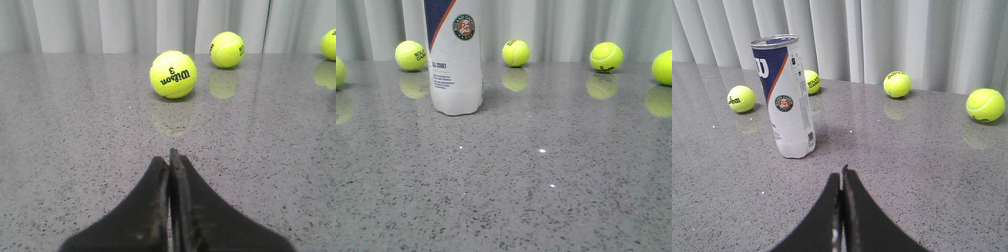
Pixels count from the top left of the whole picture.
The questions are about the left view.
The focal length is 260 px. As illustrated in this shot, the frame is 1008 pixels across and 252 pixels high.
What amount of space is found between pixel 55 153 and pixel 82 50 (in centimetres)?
48.3

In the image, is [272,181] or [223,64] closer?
[272,181]

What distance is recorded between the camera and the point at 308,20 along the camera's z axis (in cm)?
61.8

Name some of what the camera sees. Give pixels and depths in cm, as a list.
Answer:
- Wilson ball (174, 73): 35.5 cm

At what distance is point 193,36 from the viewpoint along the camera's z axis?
639mm

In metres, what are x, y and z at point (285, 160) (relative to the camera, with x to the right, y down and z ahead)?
(0.111, 0.044, 0.246)

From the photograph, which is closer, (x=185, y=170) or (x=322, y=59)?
(x=185, y=170)

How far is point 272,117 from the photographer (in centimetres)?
32.8

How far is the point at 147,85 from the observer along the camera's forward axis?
17.43 inches

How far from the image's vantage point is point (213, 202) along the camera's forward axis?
77mm

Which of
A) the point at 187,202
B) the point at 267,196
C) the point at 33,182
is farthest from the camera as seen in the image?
the point at 33,182

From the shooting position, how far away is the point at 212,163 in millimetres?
246

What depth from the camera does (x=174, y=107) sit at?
1.186ft

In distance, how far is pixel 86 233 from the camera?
0.195ft

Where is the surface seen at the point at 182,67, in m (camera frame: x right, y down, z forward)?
(0.019, -0.065, 0.357)

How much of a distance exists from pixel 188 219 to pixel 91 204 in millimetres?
153

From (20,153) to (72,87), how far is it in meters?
0.203

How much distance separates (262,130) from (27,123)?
29.3cm
